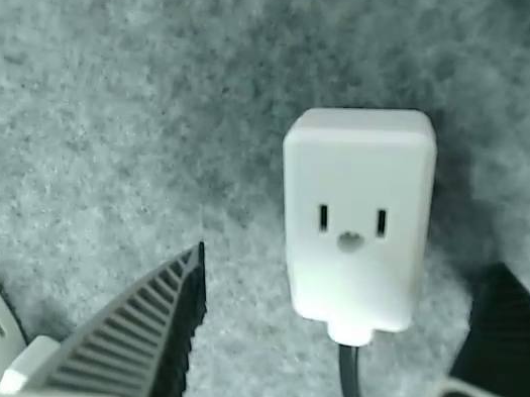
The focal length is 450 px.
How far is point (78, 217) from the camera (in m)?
0.149
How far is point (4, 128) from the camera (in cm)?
14.6
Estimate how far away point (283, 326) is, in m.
0.138
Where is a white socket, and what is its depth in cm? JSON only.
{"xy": [360, 215], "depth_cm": 9.5}
